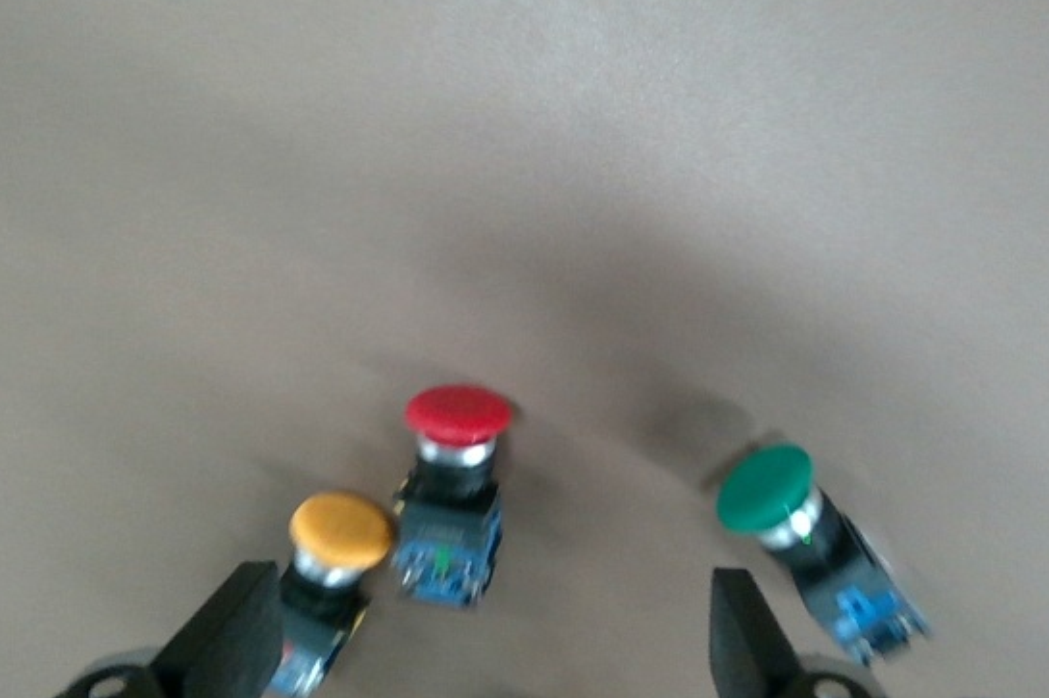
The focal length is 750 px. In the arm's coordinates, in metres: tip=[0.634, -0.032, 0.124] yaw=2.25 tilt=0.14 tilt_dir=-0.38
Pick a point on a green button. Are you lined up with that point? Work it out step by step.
Green button: at (801, 529)
Going straight down, the gripper lands at: (560, 410)
Error right in the image: about 0.087 m
Error up in the image: about -0.031 m
Image right, in the arm's axes = (cos(yaw), sin(yaw)) = (cos(2.25), sin(2.25)) = (-0.628, 0.778)
Image up, in the arm's axes = (-sin(yaw), cos(yaw)) = (-0.778, -0.628)
Move = error right * image right + error up * image up = 0.087 * (-0.628, 0.778) + (-0.031) * (-0.778, -0.628) = (-0.031, 0.087) m
Goal = tip + move = (0.634, -0.032) + (-0.031, 0.087) = (0.603, 0.055) m
Distance to move = sqrt((-0.031)^2 + 0.087^2) = 0.092 m
Lined up (within 0.02 m)? 0.092 >= 0.02, so no
